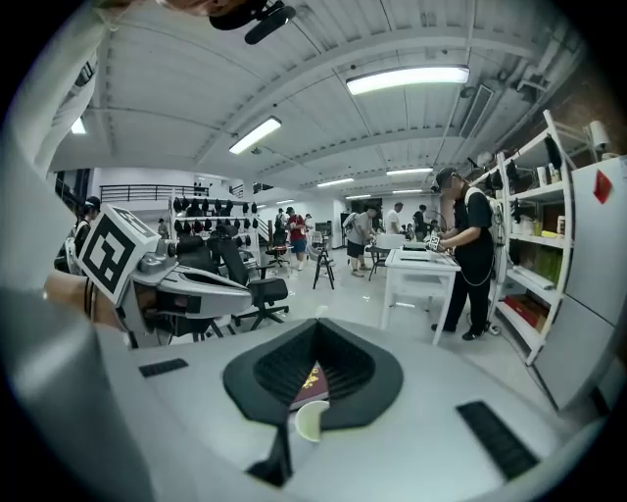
Less than 6.5 meters from the camera: is that where the surface at (308, 195) is?
yes
Can you tell how far the surface at (431, 287) is from the camera?
1.04 meters
Report the point-to-point distance between the surface at (348, 280) and the surface at (298, 113).
3.08 meters
Identify whichever of the surface at (341, 218) and the surface at (348, 280) lies farther from the camera.
the surface at (341, 218)
quick check: the surface at (298, 113) or the surface at (411, 185) closer to cam?
the surface at (298, 113)
If I'm looking through this camera, how far away is the surface at (303, 165)?
3.70 meters
